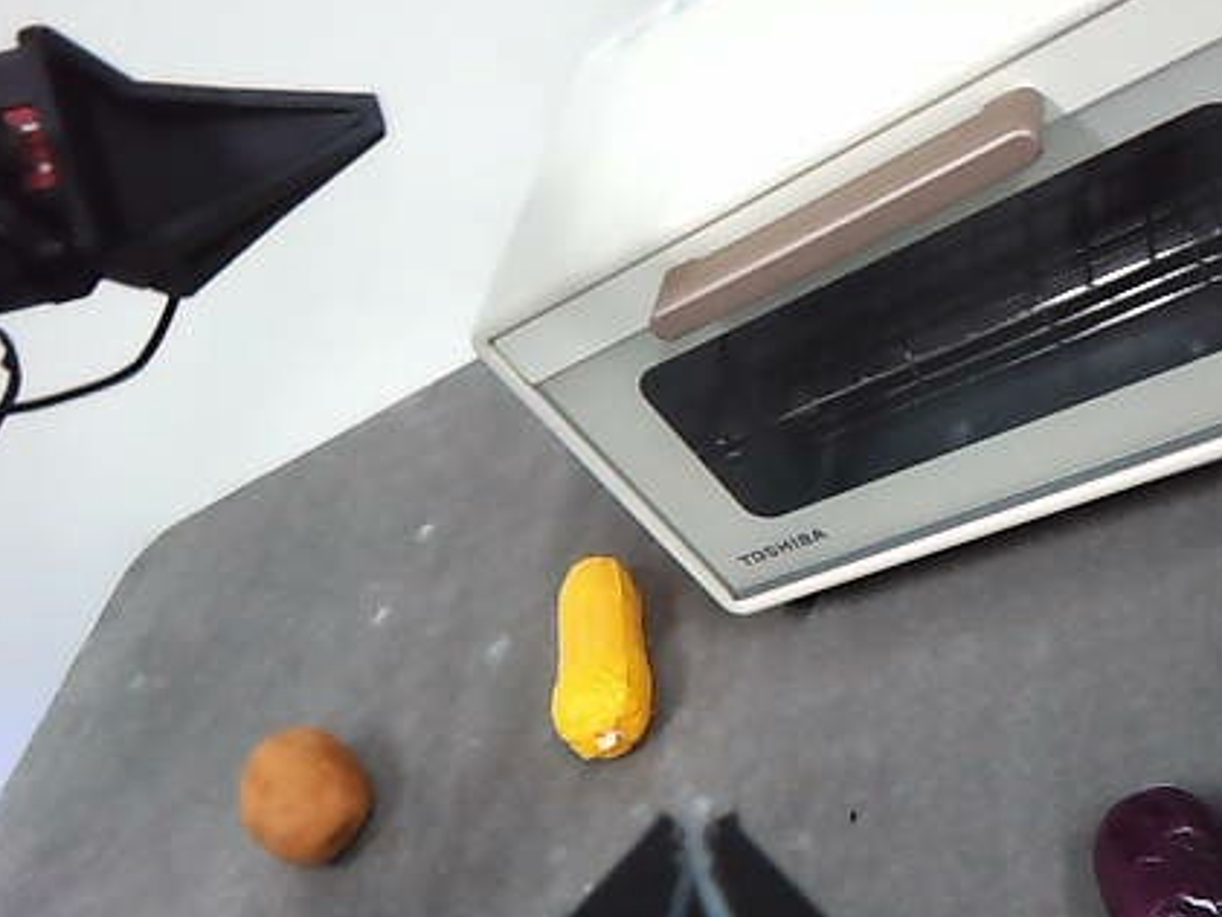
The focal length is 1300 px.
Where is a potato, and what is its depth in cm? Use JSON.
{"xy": [306, 796], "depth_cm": 65.5}
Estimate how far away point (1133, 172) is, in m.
0.388
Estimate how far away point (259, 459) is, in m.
1.108
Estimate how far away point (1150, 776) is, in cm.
42.8
